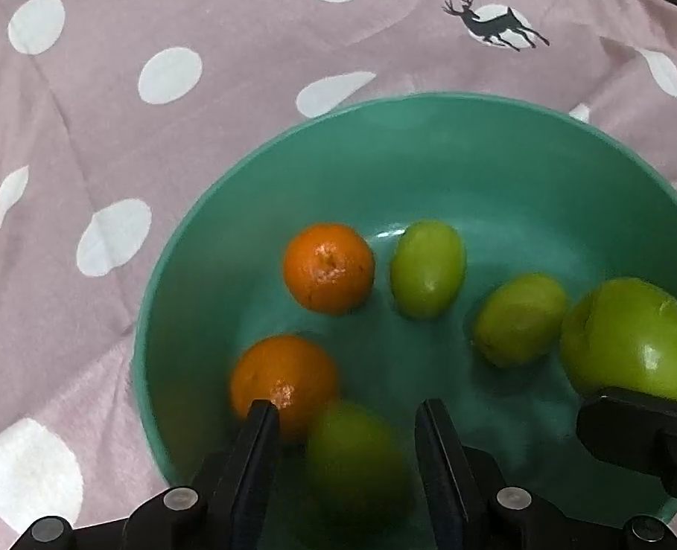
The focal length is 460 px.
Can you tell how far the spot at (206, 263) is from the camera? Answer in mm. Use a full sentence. The image puts the spot at (206, 263) at a depth of 188 mm.
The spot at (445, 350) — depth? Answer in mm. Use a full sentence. From where the picture was taken, the spot at (445, 350) is about 202 mm away.
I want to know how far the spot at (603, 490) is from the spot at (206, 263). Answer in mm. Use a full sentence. The direct distance between the spot at (603, 490) and the spot at (206, 263) works out to 179 mm.
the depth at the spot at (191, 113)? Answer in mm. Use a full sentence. Judging by eye, the spot at (191, 113) is 373 mm from the camera.
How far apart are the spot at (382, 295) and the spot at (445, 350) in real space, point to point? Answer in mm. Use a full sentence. The straight-line distance between the spot at (382, 295) and the spot at (445, 350) is 42 mm.
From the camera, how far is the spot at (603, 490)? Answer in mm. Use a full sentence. Relative to the camera, the spot at (603, 490) sits at a depth of 128 mm.
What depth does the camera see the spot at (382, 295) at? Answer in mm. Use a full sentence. From where the picture was taken, the spot at (382, 295) is about 225 mm away.
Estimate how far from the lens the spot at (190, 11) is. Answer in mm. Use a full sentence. Seen from the camera, the spot at (190, 11) lies at a depth of 403 mm.
